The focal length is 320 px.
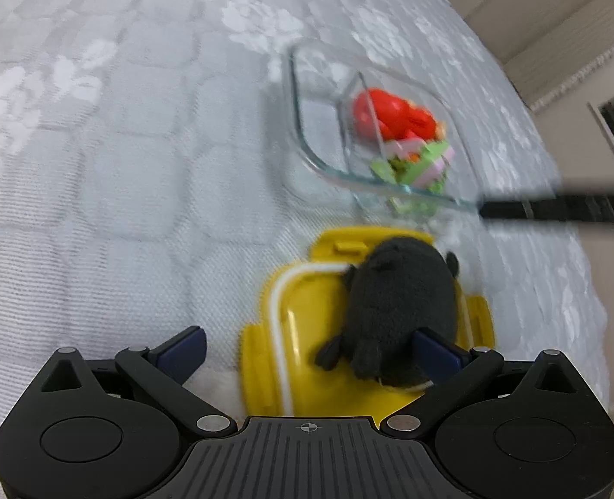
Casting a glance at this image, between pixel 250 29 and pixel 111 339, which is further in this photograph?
pixel 250 29

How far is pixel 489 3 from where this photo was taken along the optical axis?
1.027 meters

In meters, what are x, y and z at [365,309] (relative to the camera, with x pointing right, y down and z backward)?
(0.027, 0.028, -0.146)

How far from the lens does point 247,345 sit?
0.560 ft

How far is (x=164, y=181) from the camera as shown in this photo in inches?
7.35

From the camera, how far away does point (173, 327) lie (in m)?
0.162

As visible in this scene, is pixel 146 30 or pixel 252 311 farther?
pixel 146 30

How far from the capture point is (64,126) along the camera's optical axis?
0.524 feet

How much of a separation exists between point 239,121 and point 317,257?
4.74 inches

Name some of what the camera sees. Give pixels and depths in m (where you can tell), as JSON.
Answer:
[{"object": "plush animal", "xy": [398, 302], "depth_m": 0.145}, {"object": "lid", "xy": [294, 324]}]

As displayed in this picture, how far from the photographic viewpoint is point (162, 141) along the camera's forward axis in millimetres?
194

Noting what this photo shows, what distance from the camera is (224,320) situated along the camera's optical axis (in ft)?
0.585

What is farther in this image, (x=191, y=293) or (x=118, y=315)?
(x=191, y=293)

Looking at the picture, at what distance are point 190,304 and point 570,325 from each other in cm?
59.9

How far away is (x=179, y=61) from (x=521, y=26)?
1.838 m

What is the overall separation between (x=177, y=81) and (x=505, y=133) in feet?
1.913

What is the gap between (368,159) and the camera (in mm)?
284

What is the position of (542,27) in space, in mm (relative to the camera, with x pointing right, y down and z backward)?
(1267, -1203, -1070)
